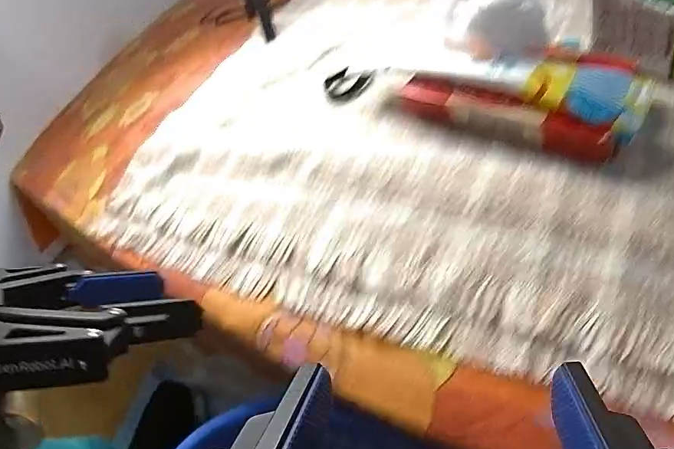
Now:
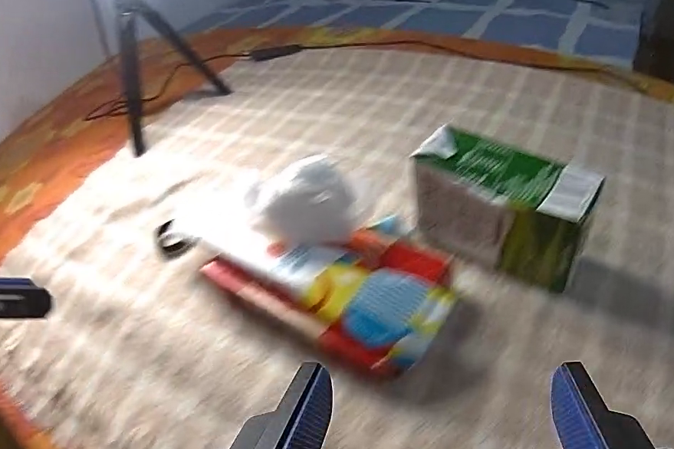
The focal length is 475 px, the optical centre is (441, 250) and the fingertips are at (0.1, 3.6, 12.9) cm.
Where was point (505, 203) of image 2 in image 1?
out of view
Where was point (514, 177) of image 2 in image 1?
out of view
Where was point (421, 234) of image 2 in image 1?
[595, 55]
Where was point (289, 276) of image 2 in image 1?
[503, 76]
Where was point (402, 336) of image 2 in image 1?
[620, 114]
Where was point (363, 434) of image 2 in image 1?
[595, 206]
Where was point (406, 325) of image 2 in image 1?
[620, 105]
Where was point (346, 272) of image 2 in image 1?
[557, 66]
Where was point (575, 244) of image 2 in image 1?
out of view
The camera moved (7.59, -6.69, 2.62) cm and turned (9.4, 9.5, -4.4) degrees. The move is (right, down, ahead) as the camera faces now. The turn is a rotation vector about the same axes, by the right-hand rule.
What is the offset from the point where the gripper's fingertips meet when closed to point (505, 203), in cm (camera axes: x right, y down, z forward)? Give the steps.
In image 1: out of view, so can't triangulate
Depth by eye ~ 24.8 cm
Right of the camera = (x - centre x) * depth / focal length = (505 - 441) * 24.8 / 475 = 3.3 cm
Down from the camera = (y - centre y) * depth / focal length = (203 - 250) * 24.8 / 475 = -2.5 cm
From the fingertips = (right, down, depth) - fingertips = (3.3, -2.5, 24.8) - (0.1, 3.6, 12.9) = (3.2, -6.1, 11.9) cm
Would closing now pinch that exact spot? no
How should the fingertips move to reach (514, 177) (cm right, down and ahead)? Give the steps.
In image 1: out of view, so can't triangulate
Depth by eye ~ 25.5 cm
Right of the camera = (x - centre x) * depth / focal length = (514 - 441) * 25.5 / 475 = 3.9 cm
Down from the camera = (y - centre y) * depth / focal length = (177 - 250) * 25.5 / 475 = -3.9 cm
From the fingertips = (right, down, depth) - fingertips = (3.9, -3.9, 25.5) - (0.1, 3.6, 12.9) = (3.8, -7.5, 12.6) cm
Would closing now pinch that exact spot? no
